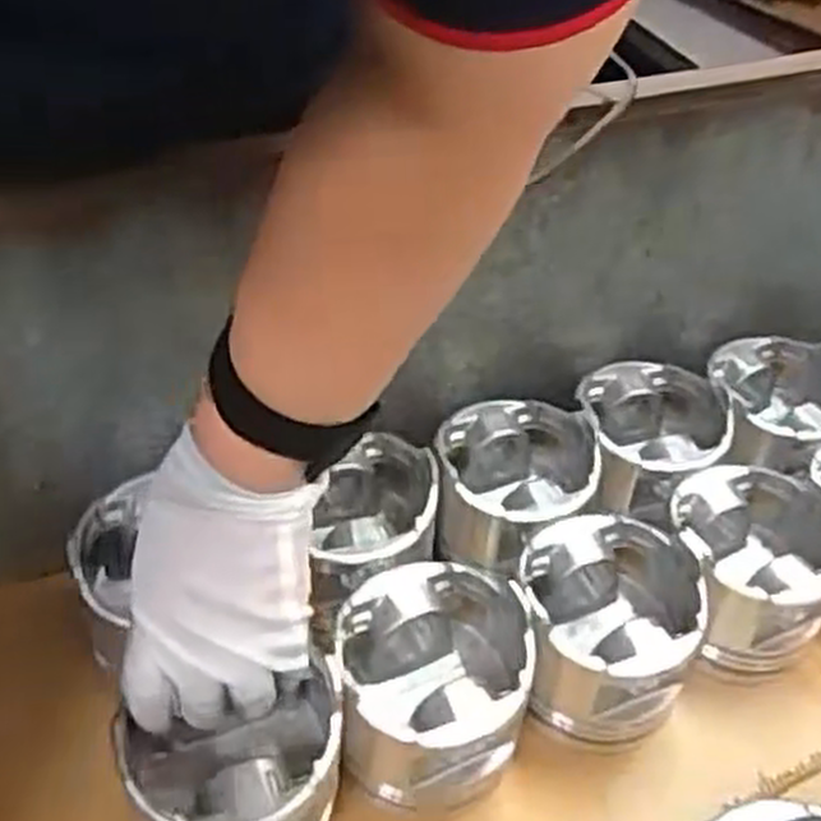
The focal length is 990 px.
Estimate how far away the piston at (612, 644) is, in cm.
55.1
